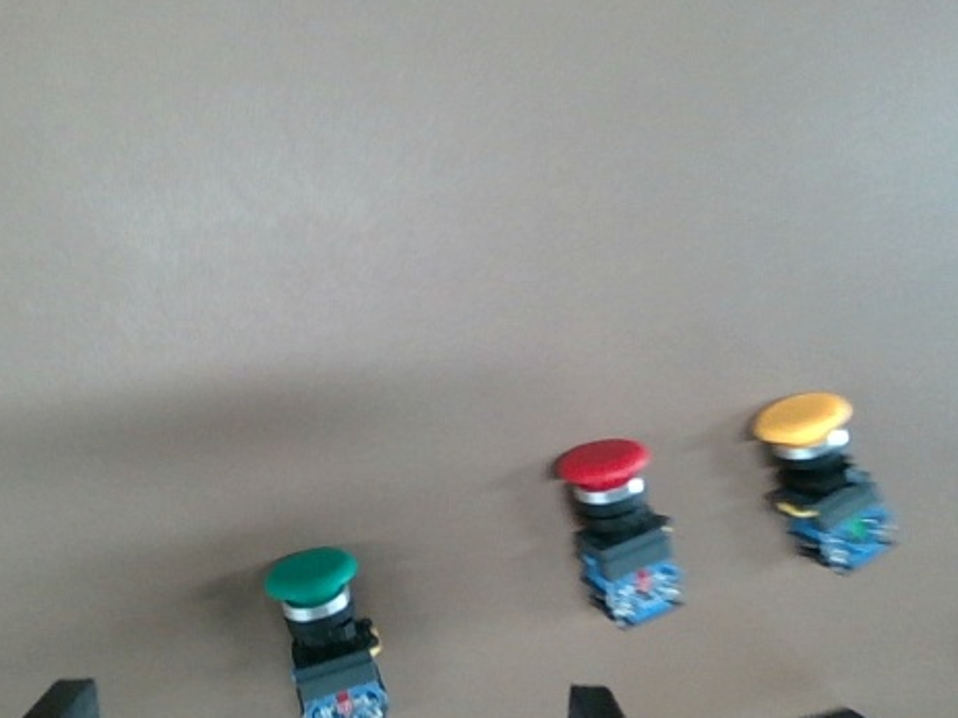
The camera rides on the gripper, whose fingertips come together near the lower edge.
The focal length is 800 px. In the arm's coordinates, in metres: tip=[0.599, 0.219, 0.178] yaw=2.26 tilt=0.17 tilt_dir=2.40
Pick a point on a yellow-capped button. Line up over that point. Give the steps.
Yellow-capped button: pixel (799, 421)
Spot straight below the gripper: (293, 514)
Error right in the image: about 0.228 m
Error up in the image: about 0.036 m
Image right, in the arm's axes = (cos(yaw), sin(yaw)) = (cos(2.26), sin(2.26)) = (-0.636, 0.772)
Image up, in the arm's axes = (-sin(yaw), cos(yaw)) = (-0.772, -0.636)
Move = error right * image right + error up * image up = 0.228 * (-0.636, 0.772) + 0.036 * (-0.772, -0.636) = (-0.173, 0.153) m
New position = tip + move = (0.599, 0.219) + (-0.173, 0.153) = (0.426, 0.372) m
Length of the move = sqrt((-0.173)^2 + 0.153^2) = 0.231 m
Already lined up (within 0.02 m)? 0.231 >= 0.02, so no
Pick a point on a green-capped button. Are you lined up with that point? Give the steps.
Green-capped button: pixel (309, 578)
Spot straight below the gripper: (293, 514)
Error right in the image: about 0.004 m
Error up in the image: about -0.022 m
Image right, in the arm's axes = (cos(yaw), sin(yaw)) = (cos(2.26), sin(2.26)) = (-0.636, 0.772)
Image up, in the arm's axes = (-sin(yaw), cos(yaw)) = (-0.772, -0.636)
Move = error right * image right + error up * image up = 0.004 * (-0.636, 0.772) + (-0.022) * (-0.772, -0.636) = (0.014, 0.017) m
New position = tip + move = (0.599, 0.219) + (0.014, 0.017) = (0.613, 0.236) m
Length of the move = sqrt(0.014^2 + 0.017^2) = 0.022 m
Lined up (within 0.02 m)? 0.022 >= 0.02, so no
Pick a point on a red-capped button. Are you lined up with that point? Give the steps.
Red-capped button: pixel (603, 464)
Spot straight below the gripper: (293, 514)
Error right in the image: about 0.132 m
Error up in the image: about 0.020 m
Image right, in the arm's axes = (cos(yaw), sin(yaw)) = (cos(2.26), sin(2.26)) = (-0.636, 0.772)
Image up, in the arm's axes = (-sin(yaw), cos(yaw)) = (-0.772, -0.636)
Move = error right * image right + error up * image up = 0.132 * (-0.636, 0.772) + 0.020 * (-0.772, -0.636) = (-0.099, 0.089) m
New position = tip + move = (0.599, 0.219) + (-0.099, 0.089) = (0.500, 0.308) m
Length of the move = sqrt((-0.099)^2 + 0.089^2) = 0.133 m
Lined up (within 0.02 m)? 0.133 >= 0.02, so no
